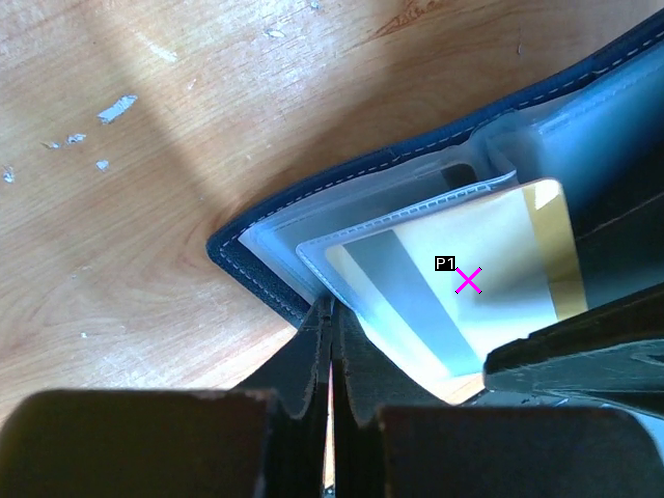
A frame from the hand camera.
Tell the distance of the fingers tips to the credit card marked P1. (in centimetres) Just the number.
5.1
